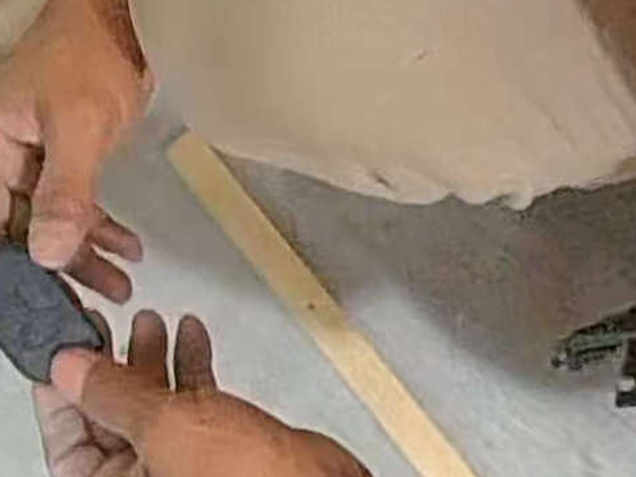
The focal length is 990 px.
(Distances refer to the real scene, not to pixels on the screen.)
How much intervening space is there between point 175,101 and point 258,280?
300mm

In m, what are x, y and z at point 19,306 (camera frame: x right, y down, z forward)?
(-0.120, 0.028, 0.390)

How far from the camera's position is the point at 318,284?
643 mm

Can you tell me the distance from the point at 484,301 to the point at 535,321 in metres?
0.034

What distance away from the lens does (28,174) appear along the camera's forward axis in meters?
0.418

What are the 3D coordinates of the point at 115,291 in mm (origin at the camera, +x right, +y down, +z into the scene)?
(-91, 24, 437)

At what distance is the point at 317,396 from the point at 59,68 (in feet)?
1.054

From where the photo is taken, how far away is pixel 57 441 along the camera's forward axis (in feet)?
1.292

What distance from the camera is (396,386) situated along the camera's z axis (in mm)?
649

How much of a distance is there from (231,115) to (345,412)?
32.6 cm

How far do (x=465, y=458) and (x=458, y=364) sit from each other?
58 millimetres

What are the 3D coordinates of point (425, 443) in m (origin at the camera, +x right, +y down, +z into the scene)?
(0.065, 0.128, 0.647)

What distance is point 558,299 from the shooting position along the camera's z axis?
65.9cm

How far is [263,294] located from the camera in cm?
64.9

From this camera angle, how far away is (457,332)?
0.658 m

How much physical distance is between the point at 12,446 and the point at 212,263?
17.6 cm

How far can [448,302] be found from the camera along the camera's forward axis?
0.657 metres

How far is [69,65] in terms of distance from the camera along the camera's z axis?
0.387 metres
